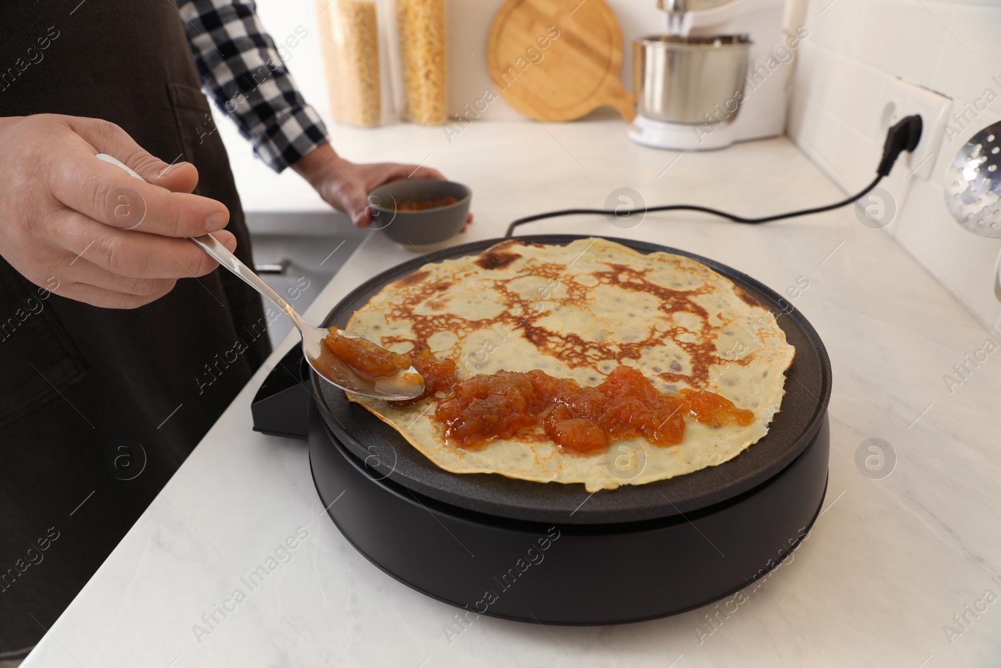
| approx. length of the black cooking plate | 26.0 centimetres |
| approx. length of the electric crepe maker | 29.7 centimetres |
| the black power cord at (892, 151) / the electric crepe maker at (560, 520) distance | 55.7 centimetres |
| the black cooking plate distance from lens | 36.8 centimetres |
